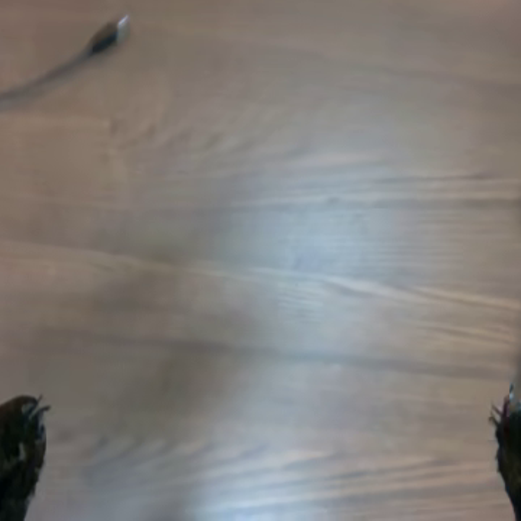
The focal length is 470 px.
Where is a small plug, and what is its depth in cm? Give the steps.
Pixel: (112, 34)
Opposite edges: (86, 46), (129, 25)
Apparent size = √((129 - 86)² + (46 - 25)²) = 48 px
Actual size ≈ 4.4 cm
Distance = focal length × actual size / apparent size = 470 × 4.4 / 48 = 43.1 cm
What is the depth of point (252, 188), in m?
0.445
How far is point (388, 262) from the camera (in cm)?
45.8
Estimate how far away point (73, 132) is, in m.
0.427
